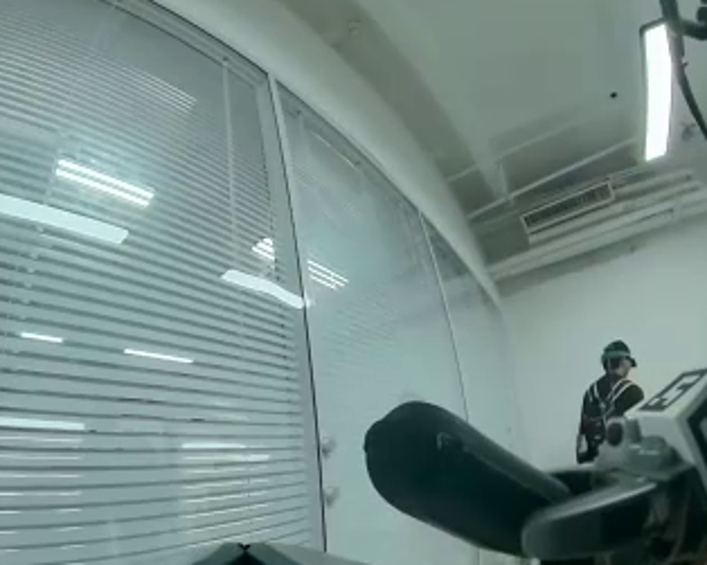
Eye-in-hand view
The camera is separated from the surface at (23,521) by 7.5 inches.
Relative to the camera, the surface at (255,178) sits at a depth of 33.3 inches.
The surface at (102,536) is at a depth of 10.2 inches.
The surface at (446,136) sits 116.3 inches from the camera.
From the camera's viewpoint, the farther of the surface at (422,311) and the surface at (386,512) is the surface at (422,311).
